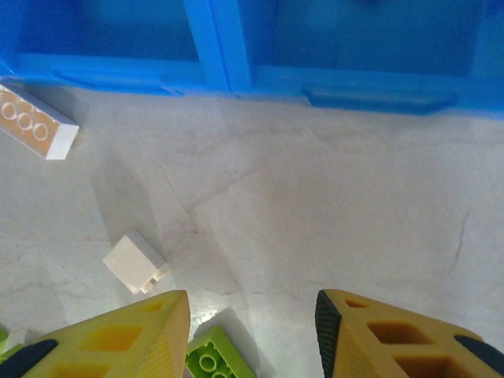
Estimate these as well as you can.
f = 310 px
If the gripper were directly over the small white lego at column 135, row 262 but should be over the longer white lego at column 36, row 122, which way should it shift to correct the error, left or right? left
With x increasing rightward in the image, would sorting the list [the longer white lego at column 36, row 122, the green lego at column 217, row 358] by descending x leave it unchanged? no
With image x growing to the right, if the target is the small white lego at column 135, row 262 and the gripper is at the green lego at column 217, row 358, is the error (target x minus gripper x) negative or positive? negative
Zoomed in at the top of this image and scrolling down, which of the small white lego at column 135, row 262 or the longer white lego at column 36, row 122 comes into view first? the longer white lego
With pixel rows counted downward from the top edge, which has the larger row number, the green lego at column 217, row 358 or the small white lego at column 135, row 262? the green lego
